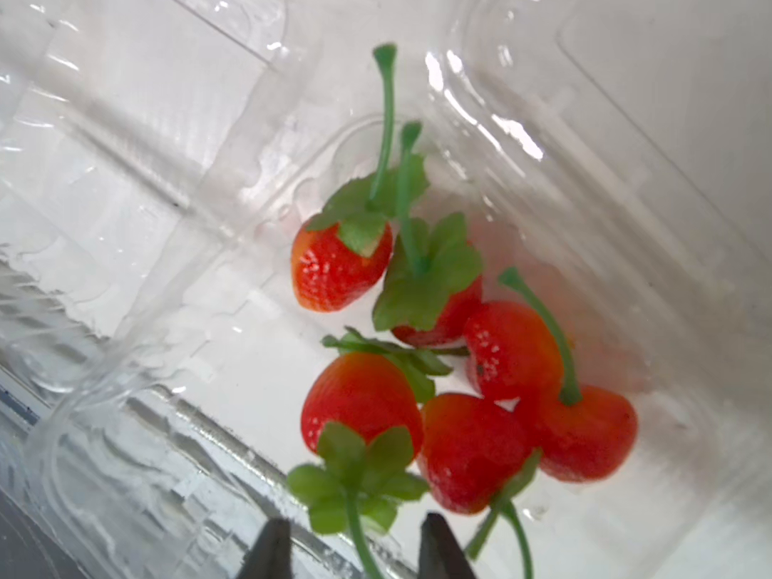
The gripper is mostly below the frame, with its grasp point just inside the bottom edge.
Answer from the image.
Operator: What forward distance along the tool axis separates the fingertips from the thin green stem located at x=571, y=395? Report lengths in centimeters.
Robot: 2.3
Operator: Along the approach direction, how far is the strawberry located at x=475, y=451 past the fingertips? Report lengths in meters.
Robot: 0.014
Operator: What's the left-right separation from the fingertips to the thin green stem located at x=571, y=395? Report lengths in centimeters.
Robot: right by 5.2
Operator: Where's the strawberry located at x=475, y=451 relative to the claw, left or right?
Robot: right
